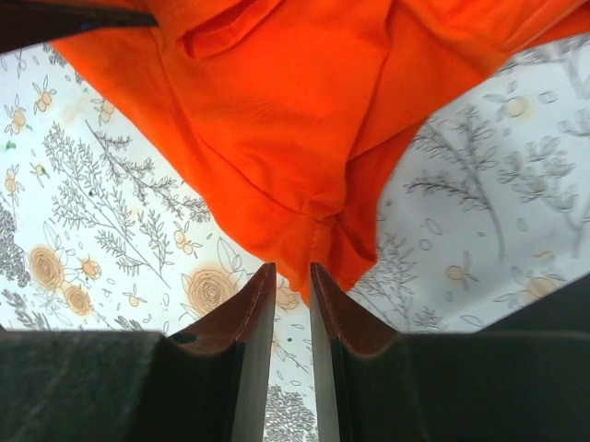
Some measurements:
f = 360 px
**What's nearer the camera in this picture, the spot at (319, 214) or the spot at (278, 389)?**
spot at (319, 214)

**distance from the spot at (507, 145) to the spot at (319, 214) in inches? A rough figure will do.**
4

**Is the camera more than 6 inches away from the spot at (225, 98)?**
yep

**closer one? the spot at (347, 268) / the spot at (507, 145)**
spot at (507, 145)

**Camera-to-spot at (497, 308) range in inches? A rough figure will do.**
8

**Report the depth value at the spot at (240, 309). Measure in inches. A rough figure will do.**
4

